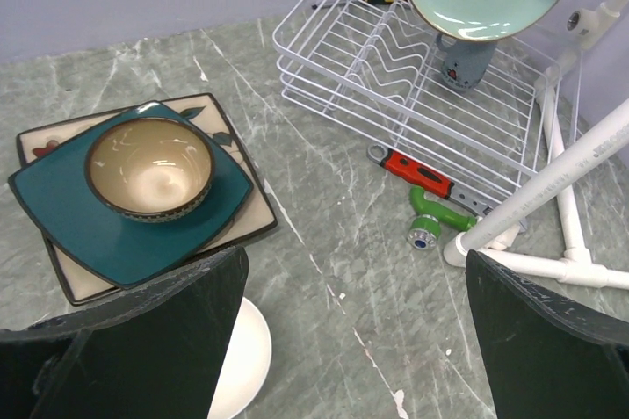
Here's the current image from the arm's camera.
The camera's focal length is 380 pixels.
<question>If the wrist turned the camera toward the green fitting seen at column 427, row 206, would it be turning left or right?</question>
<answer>Right</answer>
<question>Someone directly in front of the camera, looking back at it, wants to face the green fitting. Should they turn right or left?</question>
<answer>Left</answer>
